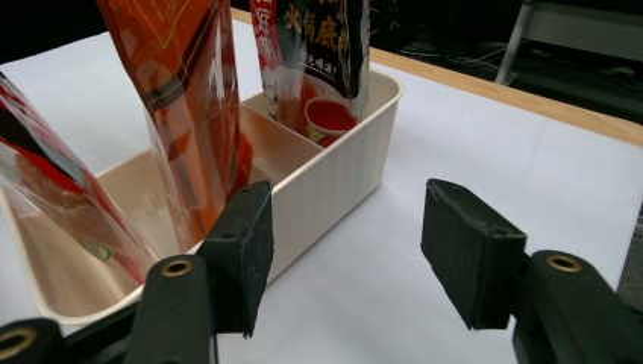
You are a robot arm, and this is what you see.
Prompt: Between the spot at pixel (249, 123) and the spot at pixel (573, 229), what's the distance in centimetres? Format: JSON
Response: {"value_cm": 27.3}

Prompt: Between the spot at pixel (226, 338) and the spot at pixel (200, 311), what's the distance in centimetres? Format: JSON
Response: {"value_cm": 17.2}

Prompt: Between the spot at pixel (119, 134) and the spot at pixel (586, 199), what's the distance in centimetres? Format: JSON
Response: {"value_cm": 45.7}

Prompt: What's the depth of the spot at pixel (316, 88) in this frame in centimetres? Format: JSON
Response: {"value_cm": 22.1}

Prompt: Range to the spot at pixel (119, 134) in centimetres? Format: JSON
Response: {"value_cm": 36.5}

